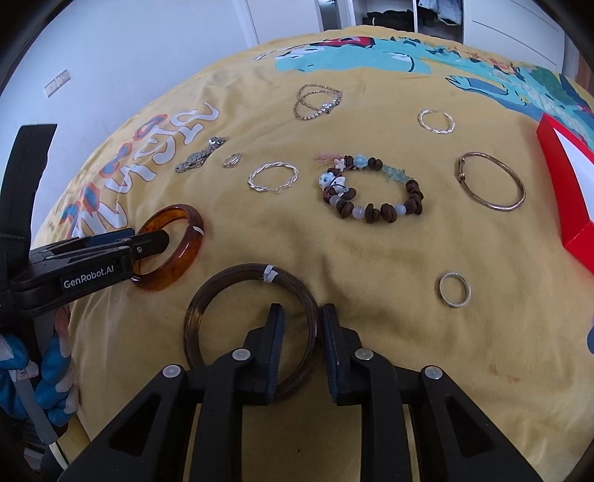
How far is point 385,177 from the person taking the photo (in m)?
0.148

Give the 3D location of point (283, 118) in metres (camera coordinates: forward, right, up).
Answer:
(0.218, -0.021, 0.146)

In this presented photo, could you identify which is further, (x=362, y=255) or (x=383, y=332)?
(x=362, y=255)

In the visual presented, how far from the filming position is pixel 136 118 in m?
0.429

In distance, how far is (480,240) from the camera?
0.370 ft

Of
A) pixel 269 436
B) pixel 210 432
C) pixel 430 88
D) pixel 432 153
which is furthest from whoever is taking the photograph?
pixel 430 88

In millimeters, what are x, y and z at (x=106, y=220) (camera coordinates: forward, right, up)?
(179, -212, 35)

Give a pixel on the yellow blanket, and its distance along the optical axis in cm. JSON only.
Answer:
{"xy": [390, 260], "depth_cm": 11.7}

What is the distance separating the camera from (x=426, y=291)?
0.345 ft

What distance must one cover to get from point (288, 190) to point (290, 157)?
4.0 centimetres

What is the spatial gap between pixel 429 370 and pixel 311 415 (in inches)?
2.20

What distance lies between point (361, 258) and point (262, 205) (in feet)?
0.248

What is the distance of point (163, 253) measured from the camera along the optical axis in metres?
0.147

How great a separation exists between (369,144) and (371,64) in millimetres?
275

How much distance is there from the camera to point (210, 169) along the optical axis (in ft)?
0.633

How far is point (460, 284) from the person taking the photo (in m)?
0.103

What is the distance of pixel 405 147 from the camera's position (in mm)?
164

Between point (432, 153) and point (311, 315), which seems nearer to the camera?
point (311, 315)
